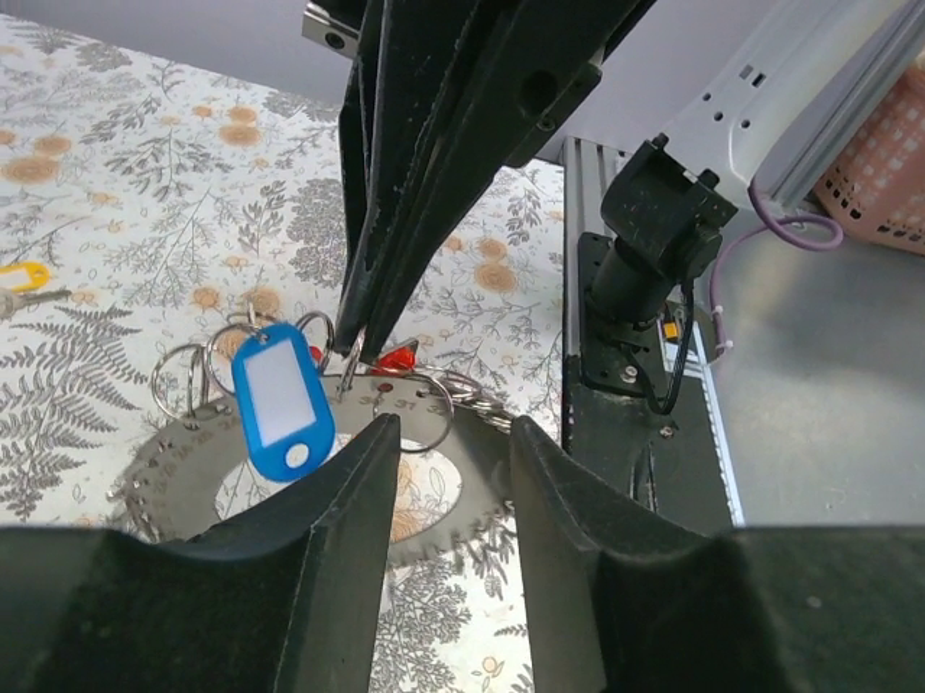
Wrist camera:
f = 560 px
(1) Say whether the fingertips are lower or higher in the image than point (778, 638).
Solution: The fingertips are higher in the image.
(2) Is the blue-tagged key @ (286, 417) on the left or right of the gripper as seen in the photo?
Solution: Measured against the claw, the blue-tagged key @ (286, 417) lies left.
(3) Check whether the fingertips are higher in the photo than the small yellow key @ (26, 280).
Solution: No.
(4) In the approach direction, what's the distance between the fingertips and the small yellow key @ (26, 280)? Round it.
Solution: Along the gripper's pointing direction, the small yellow key @ (26, 280) lies ahead of the fingertips by 8in.
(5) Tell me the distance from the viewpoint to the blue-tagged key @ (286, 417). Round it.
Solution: The blue-tagged key @ (286, 417) appears at a camera distance of 5in.
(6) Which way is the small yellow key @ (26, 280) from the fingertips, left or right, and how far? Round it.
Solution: Measured sideways from the fingers, the position of the small yellow key @ (26, 280) is 12in to the left.
